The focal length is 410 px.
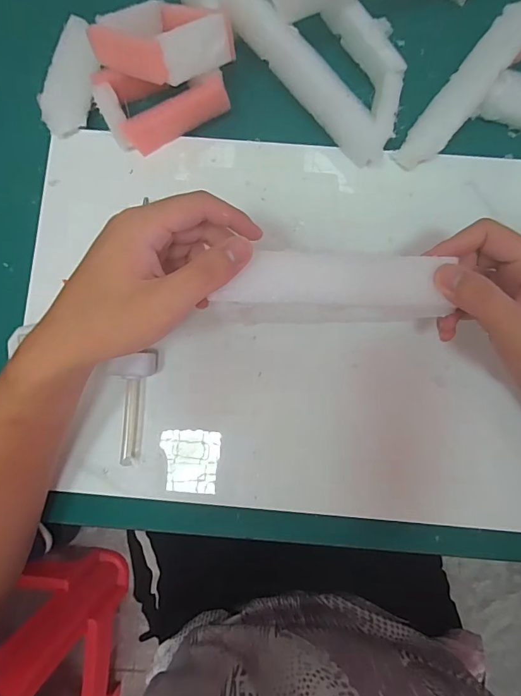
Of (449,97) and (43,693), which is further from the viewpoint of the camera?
(43,693)

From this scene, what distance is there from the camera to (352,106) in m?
0.310

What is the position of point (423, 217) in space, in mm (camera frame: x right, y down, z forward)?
(136, -110, 330)

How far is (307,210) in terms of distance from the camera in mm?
335

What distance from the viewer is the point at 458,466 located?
1.042 ft

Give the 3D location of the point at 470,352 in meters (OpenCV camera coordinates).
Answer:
(0.164, 0.003, 0.309)

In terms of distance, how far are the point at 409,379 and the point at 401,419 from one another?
32 millimetres

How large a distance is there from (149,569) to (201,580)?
6.1 cm

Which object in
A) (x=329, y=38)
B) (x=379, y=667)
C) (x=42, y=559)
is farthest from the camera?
(x=42, y=559)

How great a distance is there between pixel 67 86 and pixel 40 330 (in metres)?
0.244

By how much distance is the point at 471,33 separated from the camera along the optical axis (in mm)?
343

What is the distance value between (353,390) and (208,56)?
0.278 metres

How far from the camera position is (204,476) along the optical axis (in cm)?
32.8

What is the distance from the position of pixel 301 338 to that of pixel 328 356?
0.086 ft

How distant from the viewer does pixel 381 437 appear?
1.058 ft

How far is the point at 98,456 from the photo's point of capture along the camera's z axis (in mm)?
334

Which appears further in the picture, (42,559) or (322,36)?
(42,559)

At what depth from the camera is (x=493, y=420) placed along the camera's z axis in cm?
31.4

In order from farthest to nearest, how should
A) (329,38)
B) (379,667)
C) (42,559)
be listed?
(42,559), (329,38), (379,667)

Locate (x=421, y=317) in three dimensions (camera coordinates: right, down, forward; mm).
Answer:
(127, -24, 314)

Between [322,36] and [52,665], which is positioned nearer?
[322,36]

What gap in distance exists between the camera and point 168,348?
0.334 meters

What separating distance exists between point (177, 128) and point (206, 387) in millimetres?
216
